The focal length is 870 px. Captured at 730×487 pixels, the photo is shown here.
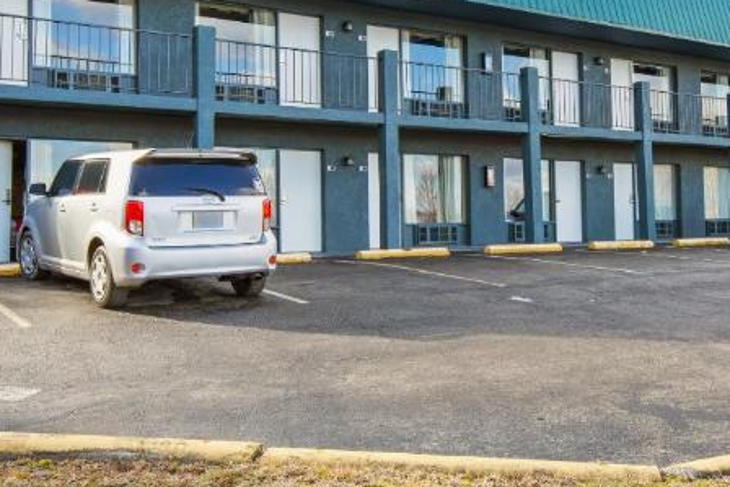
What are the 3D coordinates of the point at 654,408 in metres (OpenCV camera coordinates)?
(1.93, 1.09, 5.67)

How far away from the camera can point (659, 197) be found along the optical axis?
23.9m

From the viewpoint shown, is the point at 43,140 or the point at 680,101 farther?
the point at 680,101

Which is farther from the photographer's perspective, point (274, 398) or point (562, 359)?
point (562, 359)

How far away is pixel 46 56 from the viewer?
1613 cm

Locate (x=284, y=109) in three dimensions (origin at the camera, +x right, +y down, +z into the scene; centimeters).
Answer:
(-147, -256, 1677)

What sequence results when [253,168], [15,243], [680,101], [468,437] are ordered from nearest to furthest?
1. [468,437]
2. [253,168]
3. [15,243]
4. [680,101]

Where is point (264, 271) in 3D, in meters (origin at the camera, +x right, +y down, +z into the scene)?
(-1.14, 0.31, 10.69)

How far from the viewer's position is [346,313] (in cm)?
1008

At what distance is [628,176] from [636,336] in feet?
51.6

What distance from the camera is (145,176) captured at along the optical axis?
33.1 feet

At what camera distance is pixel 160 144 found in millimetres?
16818

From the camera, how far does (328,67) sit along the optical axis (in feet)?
60.7

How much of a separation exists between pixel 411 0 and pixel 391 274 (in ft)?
24.1

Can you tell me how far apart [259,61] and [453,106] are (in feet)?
15.6

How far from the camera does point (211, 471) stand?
4446 mm

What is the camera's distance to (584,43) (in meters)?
22.3

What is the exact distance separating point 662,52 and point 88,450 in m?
22.3

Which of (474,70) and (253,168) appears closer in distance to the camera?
(253,168)

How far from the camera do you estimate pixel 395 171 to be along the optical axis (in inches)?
714

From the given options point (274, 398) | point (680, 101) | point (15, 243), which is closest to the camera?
point (274, 398)

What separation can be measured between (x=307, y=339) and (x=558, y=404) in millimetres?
3192

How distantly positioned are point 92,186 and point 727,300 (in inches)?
320
